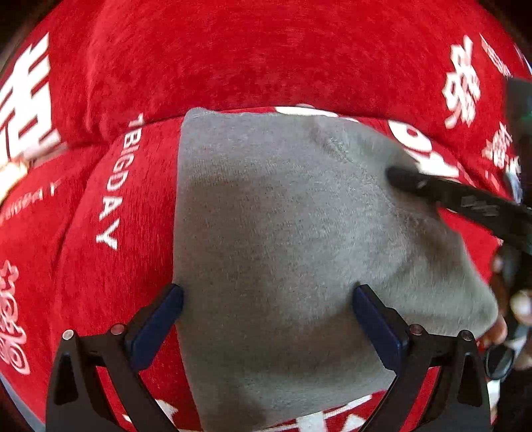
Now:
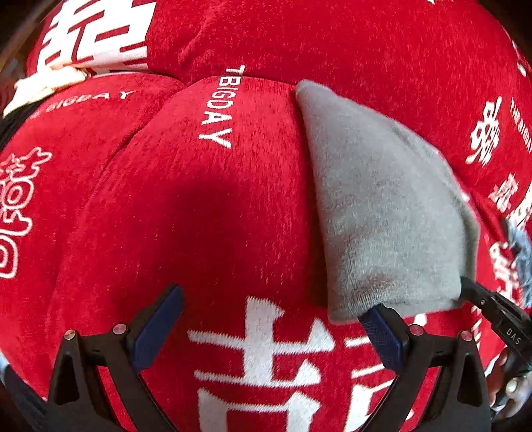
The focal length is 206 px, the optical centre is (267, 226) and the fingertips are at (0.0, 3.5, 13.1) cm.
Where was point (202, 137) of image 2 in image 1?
[98, 239]
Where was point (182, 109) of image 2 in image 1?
[91, 196]
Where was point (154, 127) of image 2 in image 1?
[75, 223]
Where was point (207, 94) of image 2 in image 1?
[111, 166]
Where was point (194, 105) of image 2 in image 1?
[99, 189]
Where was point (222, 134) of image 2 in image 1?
[112, 230]
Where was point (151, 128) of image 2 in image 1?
[74, 225]
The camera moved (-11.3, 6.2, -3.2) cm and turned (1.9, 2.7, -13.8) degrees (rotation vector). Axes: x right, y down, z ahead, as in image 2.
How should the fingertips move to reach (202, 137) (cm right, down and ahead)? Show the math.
Match in image 1: (98, 239)
Lens distortion: too large to triangulate
Estimated depth: about 17.9 cm
Right of the camera: about -6.2 cm
Down from the camera: about -8.7 cm
From the fingertips = (right, down, depth) - fingertips = (-6.2, -8.7, 17.9) - (0.0, 3.5, 13.1) = (-6.2, -12.2, 4.8) cm
Is that point where the fingertips would close? no
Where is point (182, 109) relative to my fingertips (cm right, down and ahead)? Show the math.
Match in image 1: (91, 196)
Lens distortion: too large to triangulate
Estimated depth: about 21.3 cm
Right of the camera: about -10.7 cm
Down from the camera: about -14.8 cm
From the fingertips = (right, down, depth) - fingertips = (-10.7, -14.8, 21.3) - (0.0, 3.5, 13.1) = (-10.7, -18.3, 8.2) cm
Is that point where the fingertips would close? no
